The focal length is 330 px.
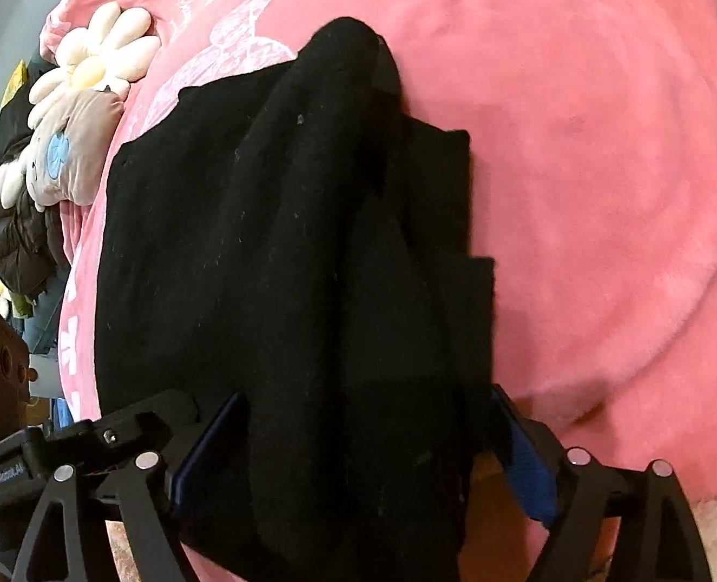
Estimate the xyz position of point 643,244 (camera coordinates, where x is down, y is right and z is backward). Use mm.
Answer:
(-18, 105, -89)

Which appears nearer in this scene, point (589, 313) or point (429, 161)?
point (589, 313)

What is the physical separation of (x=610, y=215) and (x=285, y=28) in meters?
0.265

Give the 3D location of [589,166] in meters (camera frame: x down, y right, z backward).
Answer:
(-0.049, 0.090, -0.101)

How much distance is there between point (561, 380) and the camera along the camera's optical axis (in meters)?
0.093

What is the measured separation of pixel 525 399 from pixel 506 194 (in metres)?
0.074

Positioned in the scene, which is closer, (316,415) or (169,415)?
(316,415)

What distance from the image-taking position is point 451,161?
0.400 feet

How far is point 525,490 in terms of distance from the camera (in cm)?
6.8

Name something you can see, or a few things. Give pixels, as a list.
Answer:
- flower plush (90, 65)

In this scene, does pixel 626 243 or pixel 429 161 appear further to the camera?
pixel 429 161

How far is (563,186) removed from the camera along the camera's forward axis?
0.104 metres

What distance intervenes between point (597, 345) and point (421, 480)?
7.2cm

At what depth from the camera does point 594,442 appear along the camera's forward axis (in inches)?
3.40

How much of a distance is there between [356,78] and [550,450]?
0.147m

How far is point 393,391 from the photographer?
8.8 cm

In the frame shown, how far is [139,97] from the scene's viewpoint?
436 millimetres

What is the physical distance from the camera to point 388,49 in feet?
0.480
